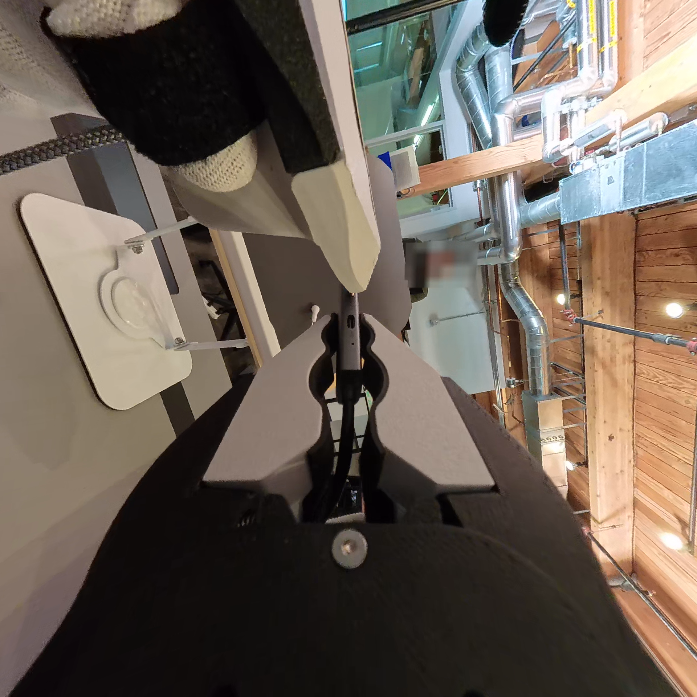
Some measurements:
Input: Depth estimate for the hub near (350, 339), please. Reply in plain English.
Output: From the viewpoint of this photo, the hub near (350, 339) is 113 millimetres away.
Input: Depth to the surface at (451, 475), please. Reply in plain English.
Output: The distance from the camera to the surface at (451, 475) comes out to 65 millimetres.
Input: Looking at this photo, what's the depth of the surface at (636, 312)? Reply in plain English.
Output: The surface at (636, 312) has a depth from the camera of 2676 millimetres.
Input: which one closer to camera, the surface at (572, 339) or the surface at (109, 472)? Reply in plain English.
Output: For the surface at (572, 339) versus the surface at (109, 472), closer to the camera is the surface at (109, 472).
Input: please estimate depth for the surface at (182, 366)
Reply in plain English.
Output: The camera is separated from the surface at (182, 366) by 434 millimetres.
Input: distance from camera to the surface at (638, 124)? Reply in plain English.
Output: The camera is separated from the surface at (638, 124) by 1729 millimetres.
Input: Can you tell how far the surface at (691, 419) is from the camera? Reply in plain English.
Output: The surface at (691, 419) has a depth from the camera of 2395 millimetres.
